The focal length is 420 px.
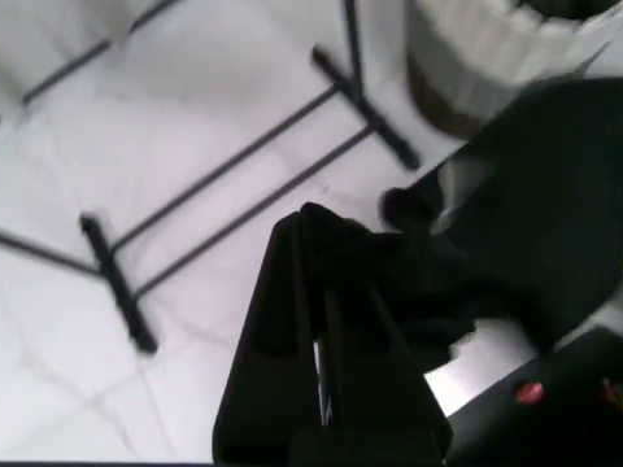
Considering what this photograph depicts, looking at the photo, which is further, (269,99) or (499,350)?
(269,99)

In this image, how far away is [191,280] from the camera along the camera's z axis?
929 mm

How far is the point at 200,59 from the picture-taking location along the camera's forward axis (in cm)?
111.2

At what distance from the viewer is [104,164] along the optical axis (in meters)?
1.06

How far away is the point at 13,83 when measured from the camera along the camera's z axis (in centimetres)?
110.8

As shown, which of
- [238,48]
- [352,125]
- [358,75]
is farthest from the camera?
[238,48]

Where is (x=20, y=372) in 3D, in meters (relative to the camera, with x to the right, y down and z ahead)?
(-0.692, 0.333, 0.925)

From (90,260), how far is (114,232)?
9.1 centimetres

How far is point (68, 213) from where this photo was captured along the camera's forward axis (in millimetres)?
1035

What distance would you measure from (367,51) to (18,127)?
1008 millimetres

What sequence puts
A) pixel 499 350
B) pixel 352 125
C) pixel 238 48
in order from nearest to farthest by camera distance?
pixel 499 350, pixel 352 125, pixel 238 48

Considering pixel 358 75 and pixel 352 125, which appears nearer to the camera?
pixel 358 75

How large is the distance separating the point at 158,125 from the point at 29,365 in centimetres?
67.1

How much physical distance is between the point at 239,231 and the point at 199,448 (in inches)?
18.06

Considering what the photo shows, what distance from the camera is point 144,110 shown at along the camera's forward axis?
1.09m

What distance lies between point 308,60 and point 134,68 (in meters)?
0.50

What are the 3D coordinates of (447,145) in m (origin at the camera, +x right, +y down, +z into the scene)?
(0.285, -0.187, 0.932)

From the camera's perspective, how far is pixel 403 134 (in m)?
0.95

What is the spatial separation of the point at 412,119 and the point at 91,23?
0.90 meters

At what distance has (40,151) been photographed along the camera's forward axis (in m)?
1.11

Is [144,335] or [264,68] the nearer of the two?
[144,335]

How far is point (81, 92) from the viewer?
1147 mm

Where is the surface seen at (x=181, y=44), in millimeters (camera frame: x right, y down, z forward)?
(-364, -526, 1138)
